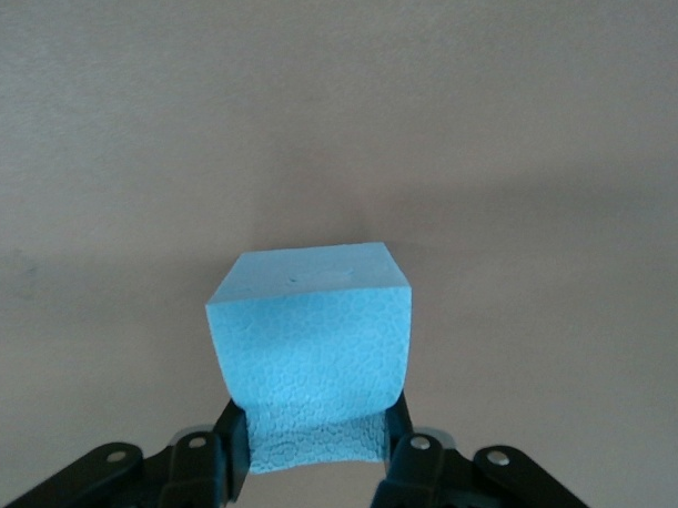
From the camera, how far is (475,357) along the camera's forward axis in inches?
7.98

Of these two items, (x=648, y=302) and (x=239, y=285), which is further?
(x=648, y=302)

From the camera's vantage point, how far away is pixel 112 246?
0.182m

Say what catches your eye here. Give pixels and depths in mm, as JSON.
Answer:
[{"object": "block", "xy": [311, 344], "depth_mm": 128}]

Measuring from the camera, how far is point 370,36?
168 millimetres

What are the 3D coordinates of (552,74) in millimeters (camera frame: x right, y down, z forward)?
(87, -74, 175)

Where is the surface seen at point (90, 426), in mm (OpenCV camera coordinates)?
(-117, 81, 201)

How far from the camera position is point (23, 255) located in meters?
0.181

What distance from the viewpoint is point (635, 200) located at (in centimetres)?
18.9

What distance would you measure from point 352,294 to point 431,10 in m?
0.119

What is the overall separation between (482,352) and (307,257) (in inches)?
3.94

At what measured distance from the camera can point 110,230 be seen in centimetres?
18.0

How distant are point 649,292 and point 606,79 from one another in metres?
0.101

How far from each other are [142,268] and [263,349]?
8.7 cm

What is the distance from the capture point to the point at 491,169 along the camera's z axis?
18.2cm

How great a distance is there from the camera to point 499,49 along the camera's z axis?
0.171 metres

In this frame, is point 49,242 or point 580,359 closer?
point 49,242

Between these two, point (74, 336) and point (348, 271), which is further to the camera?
point (74, 336)
